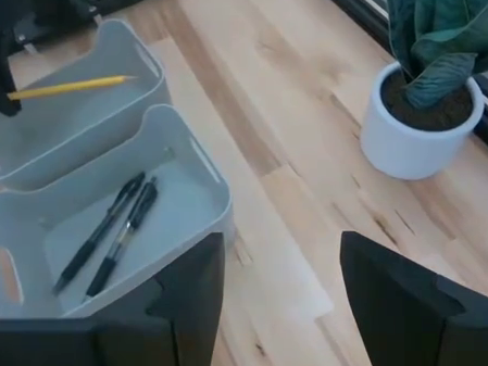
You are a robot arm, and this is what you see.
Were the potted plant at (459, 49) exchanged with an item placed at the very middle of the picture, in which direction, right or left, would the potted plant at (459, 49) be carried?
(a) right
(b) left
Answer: (b)
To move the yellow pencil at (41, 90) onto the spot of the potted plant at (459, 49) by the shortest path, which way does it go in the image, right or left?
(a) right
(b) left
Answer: (a)
